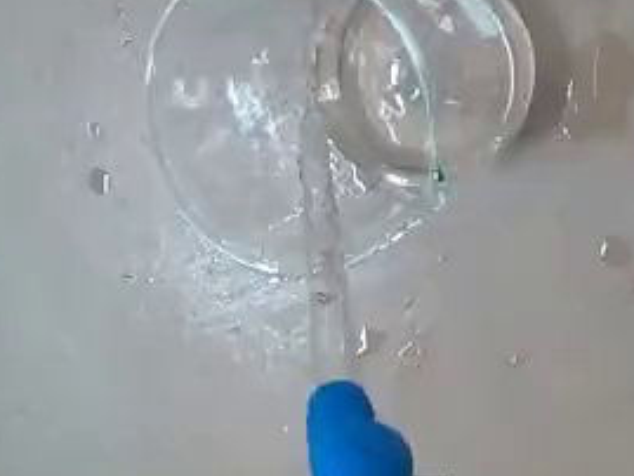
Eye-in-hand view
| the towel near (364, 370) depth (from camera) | No towel in this image |
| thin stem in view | True |
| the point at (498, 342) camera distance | 0.375 m |
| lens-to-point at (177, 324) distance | 0.449 m |
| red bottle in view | False |
